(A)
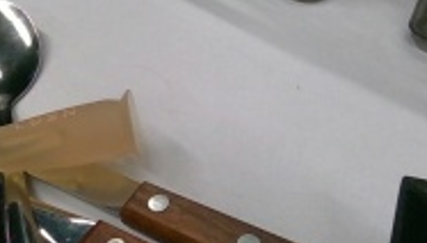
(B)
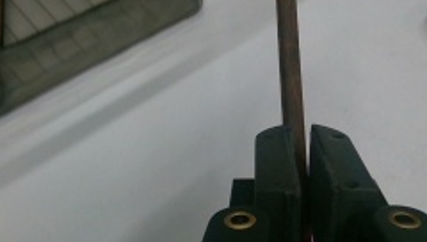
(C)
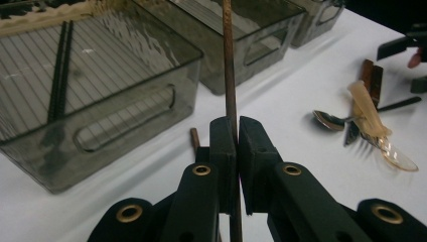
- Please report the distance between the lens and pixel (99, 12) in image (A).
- Approximately 220 millimetres.
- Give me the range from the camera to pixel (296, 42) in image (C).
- Approximately 361 millimetres.
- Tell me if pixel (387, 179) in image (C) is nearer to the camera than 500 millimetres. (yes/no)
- Yes.
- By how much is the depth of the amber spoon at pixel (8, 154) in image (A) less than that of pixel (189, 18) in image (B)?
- 76 millimetres.
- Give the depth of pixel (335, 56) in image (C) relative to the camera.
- Approximately 373 millimetres.
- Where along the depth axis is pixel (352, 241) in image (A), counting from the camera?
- Approximately 139 millimetres.
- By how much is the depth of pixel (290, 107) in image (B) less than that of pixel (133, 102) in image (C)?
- 51 millimetres.
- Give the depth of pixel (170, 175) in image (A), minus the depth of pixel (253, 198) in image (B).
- 69 millimetres.
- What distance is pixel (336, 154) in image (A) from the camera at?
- Approximately 161 millimetres.
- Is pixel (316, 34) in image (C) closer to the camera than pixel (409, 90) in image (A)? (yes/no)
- No.
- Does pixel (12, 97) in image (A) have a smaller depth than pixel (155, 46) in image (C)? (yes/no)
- Yes.
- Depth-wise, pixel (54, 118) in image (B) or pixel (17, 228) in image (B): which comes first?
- Pixel (17, 228) in image (B).
